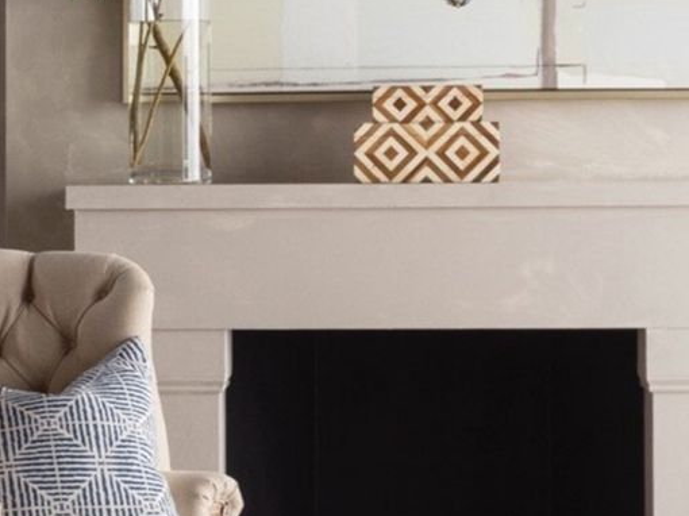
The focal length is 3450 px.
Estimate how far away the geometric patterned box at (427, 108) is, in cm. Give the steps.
Edge pixels: (371, 107), (484, 105)
Actual size ≈ 23.7 cm
Apparent size = √((484 − 371)² + (107 − 105)²) = 113 px
Depth = focal length × actual size / apparent size = 3450 × 23.7 / 113 = 723.6 cm
